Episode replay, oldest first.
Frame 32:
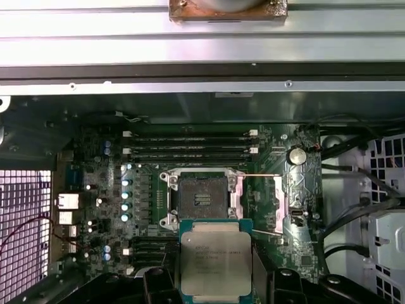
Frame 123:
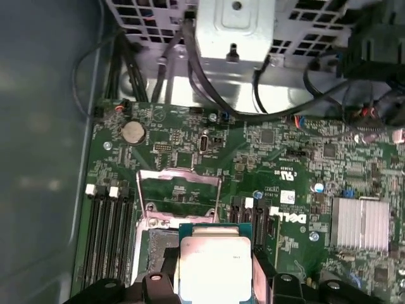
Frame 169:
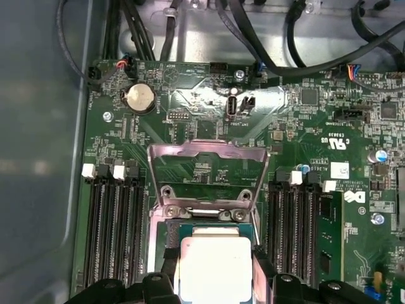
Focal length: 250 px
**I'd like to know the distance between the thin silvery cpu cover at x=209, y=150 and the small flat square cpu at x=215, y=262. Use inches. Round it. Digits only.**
3

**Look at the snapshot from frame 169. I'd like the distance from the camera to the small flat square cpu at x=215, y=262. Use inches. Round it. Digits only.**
6

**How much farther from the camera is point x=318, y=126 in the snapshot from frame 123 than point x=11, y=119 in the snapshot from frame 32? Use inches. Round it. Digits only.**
2

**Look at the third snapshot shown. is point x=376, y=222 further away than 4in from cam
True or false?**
true

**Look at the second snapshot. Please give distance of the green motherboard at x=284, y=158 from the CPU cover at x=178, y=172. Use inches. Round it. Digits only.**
4

